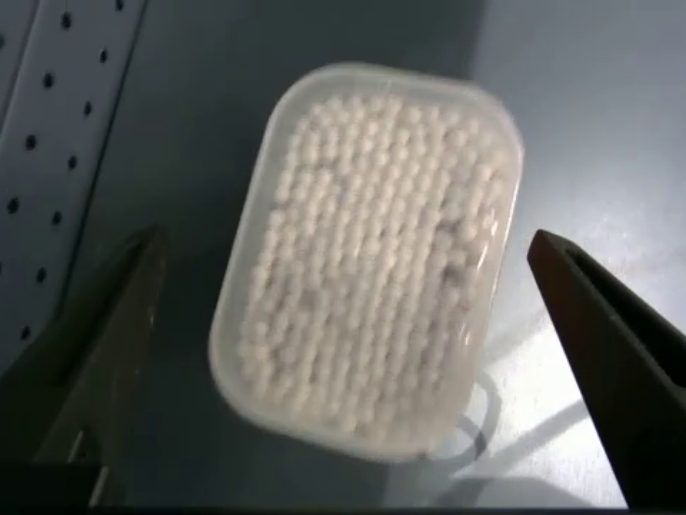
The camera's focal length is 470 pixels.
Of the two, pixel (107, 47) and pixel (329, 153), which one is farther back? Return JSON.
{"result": "pixel (107, 47)"}

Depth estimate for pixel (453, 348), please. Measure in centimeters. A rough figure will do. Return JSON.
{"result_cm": 13}

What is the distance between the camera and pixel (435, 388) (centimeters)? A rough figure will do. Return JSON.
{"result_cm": 13}

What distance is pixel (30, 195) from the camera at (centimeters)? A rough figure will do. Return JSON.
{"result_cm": 20}

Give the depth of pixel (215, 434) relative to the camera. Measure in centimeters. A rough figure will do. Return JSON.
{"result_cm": 22}

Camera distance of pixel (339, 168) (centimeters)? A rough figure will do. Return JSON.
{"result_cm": 13}

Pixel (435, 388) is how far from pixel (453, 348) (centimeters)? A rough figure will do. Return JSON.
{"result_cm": 1}

